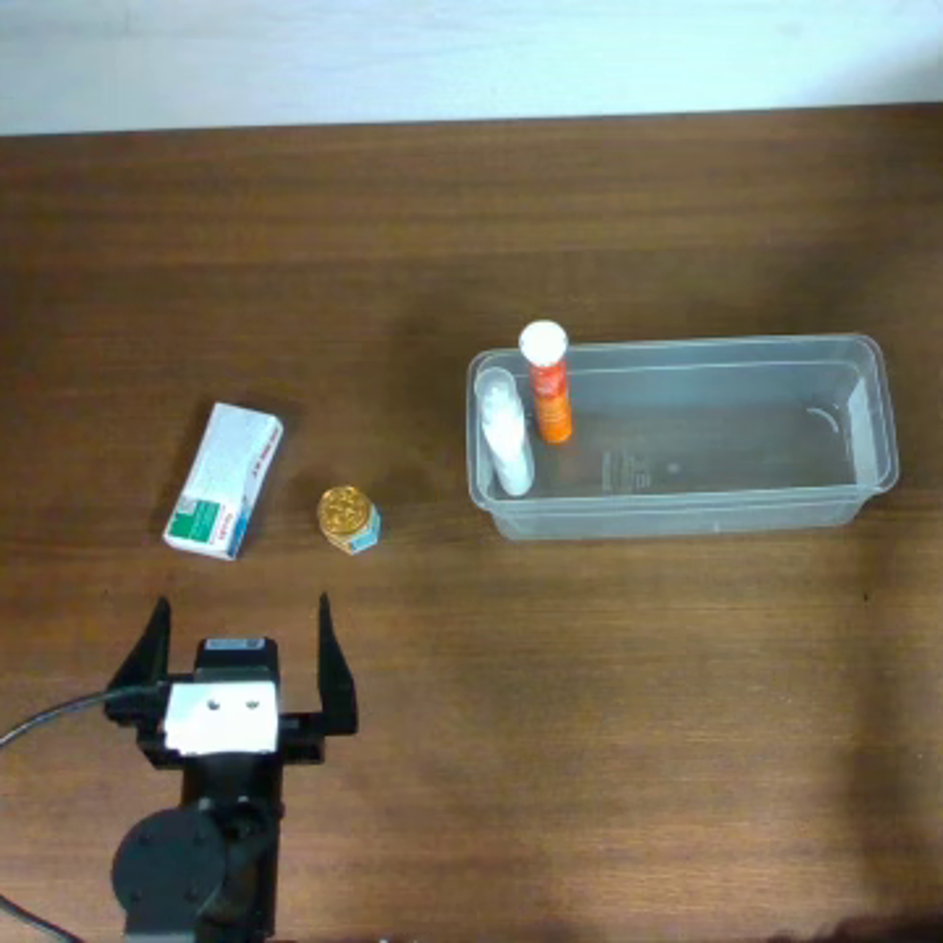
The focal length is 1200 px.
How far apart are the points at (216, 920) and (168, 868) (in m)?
0.040
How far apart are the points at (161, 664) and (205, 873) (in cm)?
19.5
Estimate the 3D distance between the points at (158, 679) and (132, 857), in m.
0.171
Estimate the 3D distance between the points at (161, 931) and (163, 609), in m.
0.228
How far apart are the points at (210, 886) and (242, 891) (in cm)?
3.8
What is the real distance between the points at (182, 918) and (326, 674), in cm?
17.1
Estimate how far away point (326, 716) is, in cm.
73.6
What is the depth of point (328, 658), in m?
0.729
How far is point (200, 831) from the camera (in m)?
0.602
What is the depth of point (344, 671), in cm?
72.2
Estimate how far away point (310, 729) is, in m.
0.701
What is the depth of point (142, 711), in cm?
69.1
